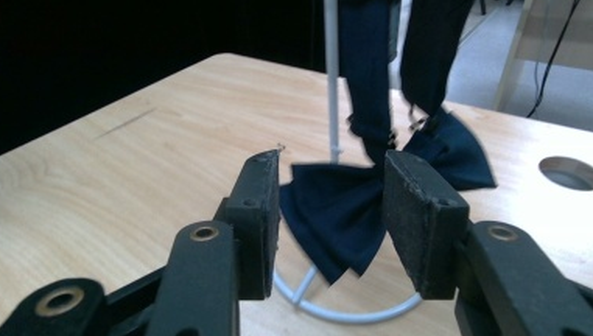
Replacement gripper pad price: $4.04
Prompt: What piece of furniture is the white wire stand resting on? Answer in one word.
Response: Table

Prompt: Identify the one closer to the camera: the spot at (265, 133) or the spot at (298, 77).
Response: the spot at (265, 133)

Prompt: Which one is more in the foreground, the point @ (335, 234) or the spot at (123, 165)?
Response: the point @ (335, 234)

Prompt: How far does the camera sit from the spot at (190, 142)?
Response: ~396 millimeters

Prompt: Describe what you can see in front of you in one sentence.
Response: My two black gripper fingers are reaching toward dark navy fabric strips with flared ends, hanging by a thin white stand on a light wooden surface with a round hole in it.

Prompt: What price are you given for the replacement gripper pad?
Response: The replacement gripper pad costs $4.04.

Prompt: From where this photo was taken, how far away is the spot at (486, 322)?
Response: ~65 millimeters

